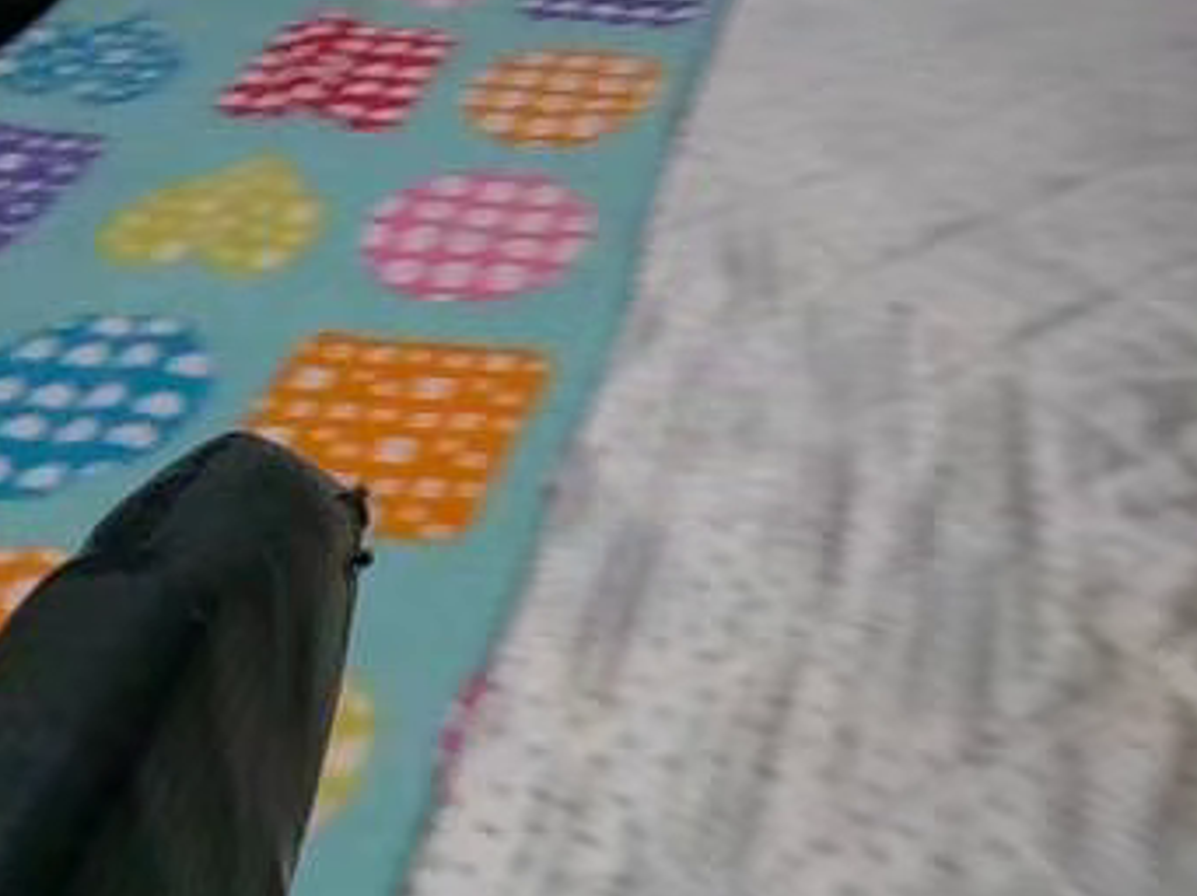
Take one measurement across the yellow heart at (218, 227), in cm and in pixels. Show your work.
True size ≈ 11.4 cm
Opposite edges: (116, 262), (311, 197)
Size in pixels = √((311 − 116)² + (262 − 197)²) = 206 px
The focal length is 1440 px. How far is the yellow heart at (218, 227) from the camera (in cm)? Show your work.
Depth = focal length × true size ÷ size in pixels = 1440 × 11.4 ÷ 206 = 79.7 cm
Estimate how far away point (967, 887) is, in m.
0.493
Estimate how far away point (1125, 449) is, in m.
0.663
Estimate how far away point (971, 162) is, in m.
0.857
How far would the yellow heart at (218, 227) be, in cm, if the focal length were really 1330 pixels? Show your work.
Depth = focal length × true size ÷ size in pixels = 1330 × 11.4 ÷ 206 = 73.6 cm
